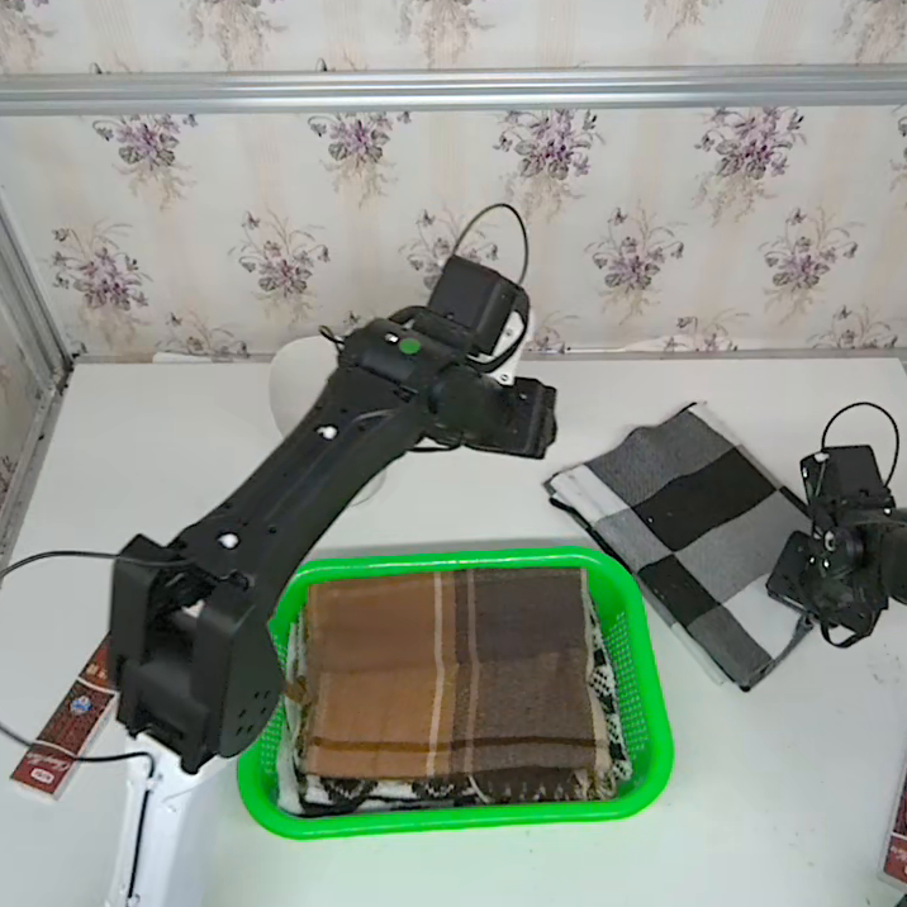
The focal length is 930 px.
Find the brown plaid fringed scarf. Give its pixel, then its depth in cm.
(490, 682), 84.1 cm
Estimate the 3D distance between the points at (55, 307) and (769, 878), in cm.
105.6
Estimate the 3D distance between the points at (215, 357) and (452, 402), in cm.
69.6
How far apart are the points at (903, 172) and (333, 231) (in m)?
0.68
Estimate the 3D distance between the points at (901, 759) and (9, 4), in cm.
113.5
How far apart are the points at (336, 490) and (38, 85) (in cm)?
66.6
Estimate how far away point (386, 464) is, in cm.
62.4
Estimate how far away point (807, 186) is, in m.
1.09
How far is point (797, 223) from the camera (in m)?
1.14
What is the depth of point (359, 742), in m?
0.79
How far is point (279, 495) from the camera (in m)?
0.56
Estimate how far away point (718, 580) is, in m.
0.99
